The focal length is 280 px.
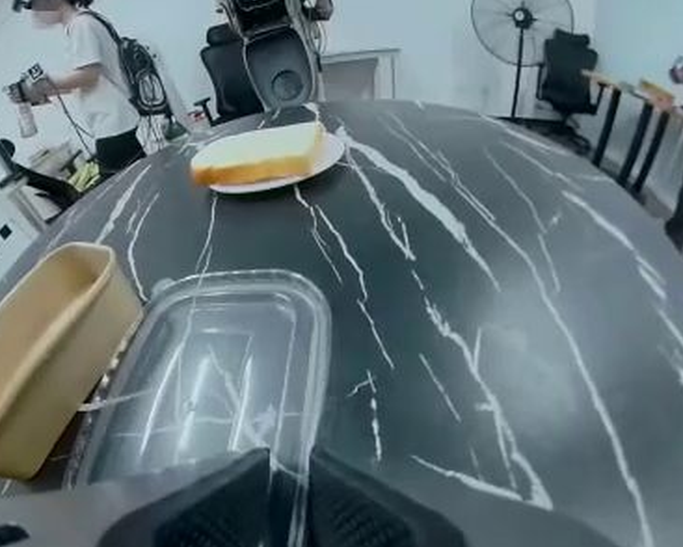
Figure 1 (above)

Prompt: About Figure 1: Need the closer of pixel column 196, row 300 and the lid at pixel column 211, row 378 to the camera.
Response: lid at pixel column 211, row 378

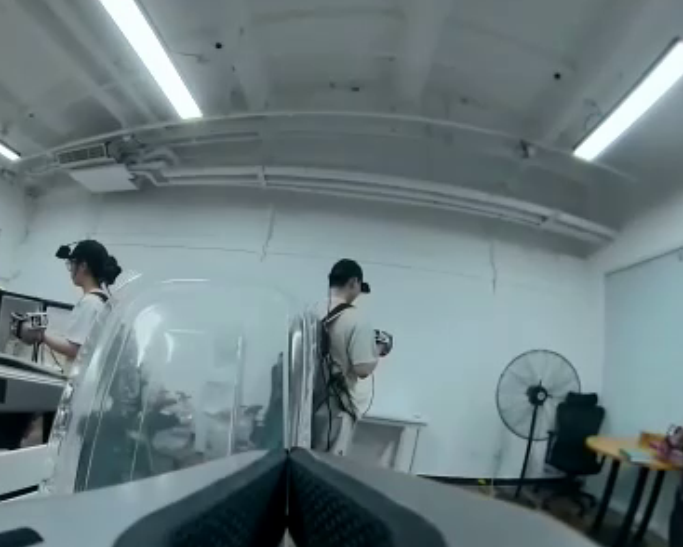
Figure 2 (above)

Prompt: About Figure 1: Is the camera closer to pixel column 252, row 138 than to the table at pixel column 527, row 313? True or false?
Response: false

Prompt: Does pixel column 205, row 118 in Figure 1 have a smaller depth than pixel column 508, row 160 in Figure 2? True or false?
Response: true

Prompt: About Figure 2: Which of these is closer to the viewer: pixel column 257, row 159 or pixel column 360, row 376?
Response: pixel column 360, row 376

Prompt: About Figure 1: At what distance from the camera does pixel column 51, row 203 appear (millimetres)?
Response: 1237

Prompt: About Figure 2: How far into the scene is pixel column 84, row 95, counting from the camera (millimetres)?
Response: 2075

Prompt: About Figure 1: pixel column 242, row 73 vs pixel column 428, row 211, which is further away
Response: pixel column 242, row 73

